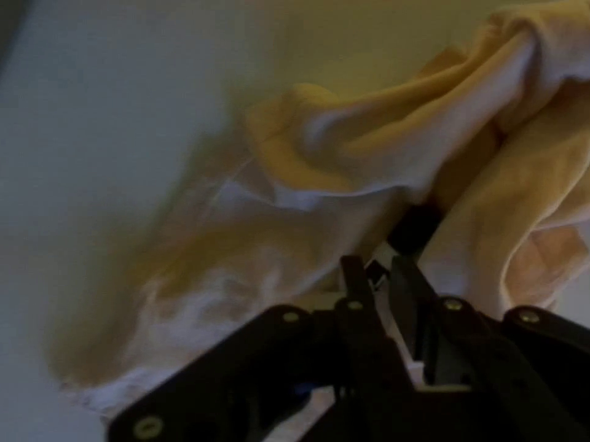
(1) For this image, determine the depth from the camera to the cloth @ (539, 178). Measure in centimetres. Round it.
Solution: approx. 19 cm
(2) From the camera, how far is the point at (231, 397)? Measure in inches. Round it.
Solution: approx. 4 in
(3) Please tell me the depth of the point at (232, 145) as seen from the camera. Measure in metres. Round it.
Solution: approx. 0.26 m
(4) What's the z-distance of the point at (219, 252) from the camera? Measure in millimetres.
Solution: approx. 271 mm
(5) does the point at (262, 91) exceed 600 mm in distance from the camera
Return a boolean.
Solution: false
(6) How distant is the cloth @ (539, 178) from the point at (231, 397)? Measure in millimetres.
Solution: approx. 163 mm
